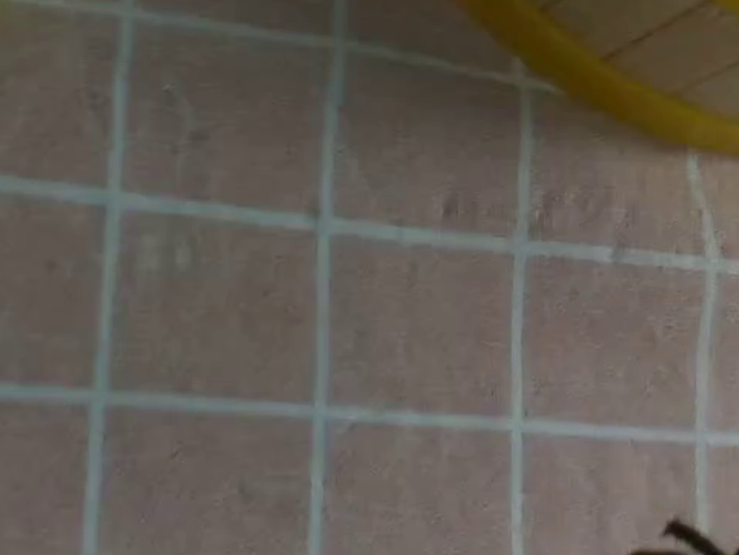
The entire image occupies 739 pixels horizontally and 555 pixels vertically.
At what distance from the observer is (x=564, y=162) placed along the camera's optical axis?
0.346 meters

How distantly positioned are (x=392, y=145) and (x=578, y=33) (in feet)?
0.157

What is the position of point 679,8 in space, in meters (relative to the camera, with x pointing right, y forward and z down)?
(0.063, 0.302, -0.056)

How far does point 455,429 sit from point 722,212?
0.097 meters

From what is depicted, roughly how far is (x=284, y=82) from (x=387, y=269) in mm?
49

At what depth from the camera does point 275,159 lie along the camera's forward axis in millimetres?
311

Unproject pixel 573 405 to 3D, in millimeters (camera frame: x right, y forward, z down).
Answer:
(47, 333, 30)

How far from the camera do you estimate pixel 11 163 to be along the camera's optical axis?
0.927 ft

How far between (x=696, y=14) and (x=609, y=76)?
37 mm

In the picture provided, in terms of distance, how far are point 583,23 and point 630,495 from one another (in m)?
0.109

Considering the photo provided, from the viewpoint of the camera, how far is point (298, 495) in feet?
0.975

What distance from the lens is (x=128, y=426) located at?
28.3cm

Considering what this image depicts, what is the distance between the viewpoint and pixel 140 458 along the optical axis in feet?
0.926

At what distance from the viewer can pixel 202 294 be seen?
296mm

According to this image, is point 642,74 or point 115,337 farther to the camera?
point 642,74

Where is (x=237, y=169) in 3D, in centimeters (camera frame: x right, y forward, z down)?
(-2.9, 30.6, -2.4)

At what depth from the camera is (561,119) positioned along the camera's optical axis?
0.348m

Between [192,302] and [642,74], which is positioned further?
[642,74]

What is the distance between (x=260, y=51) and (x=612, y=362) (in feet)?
0.365

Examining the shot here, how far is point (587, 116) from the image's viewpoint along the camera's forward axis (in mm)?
353

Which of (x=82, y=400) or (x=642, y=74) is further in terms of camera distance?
(x=642, y=74)
